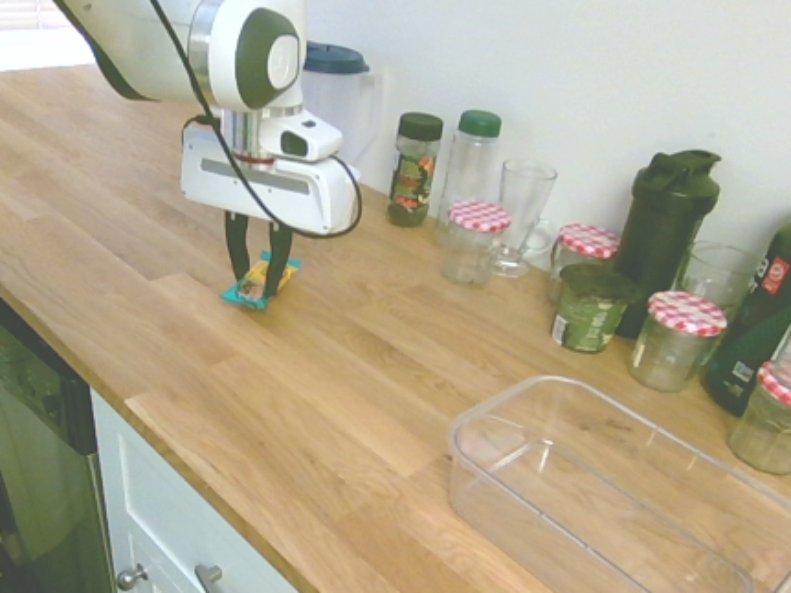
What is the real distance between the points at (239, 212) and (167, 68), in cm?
20.7
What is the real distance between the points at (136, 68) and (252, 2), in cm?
11.9
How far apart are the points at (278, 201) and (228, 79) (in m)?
0.175
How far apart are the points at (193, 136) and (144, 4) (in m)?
0.180
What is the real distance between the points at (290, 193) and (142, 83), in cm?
18.7
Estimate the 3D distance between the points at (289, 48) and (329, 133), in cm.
11.2
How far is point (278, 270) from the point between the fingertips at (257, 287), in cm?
4.3
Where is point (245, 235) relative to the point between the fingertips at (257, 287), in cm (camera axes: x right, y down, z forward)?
-1.2, -5.6, -3.0
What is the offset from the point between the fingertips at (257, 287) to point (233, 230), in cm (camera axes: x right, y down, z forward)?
-2.4, -6.1, -3.6
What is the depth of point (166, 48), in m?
0.632
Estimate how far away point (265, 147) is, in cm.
74.5
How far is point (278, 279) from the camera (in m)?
0.863
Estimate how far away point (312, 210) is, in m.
0.776
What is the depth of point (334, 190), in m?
0.765
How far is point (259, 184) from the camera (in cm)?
79.3
